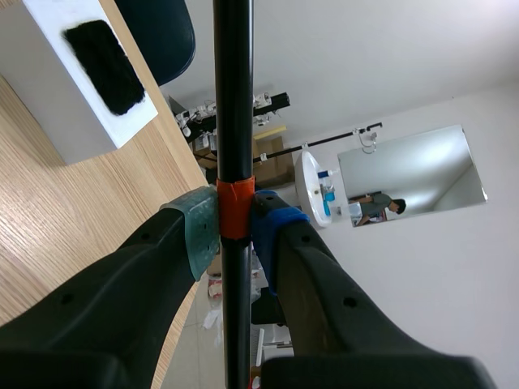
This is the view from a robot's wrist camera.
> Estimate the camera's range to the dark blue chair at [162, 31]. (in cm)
59.9
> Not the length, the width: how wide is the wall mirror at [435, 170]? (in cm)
60.7
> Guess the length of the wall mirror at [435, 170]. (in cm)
95.6
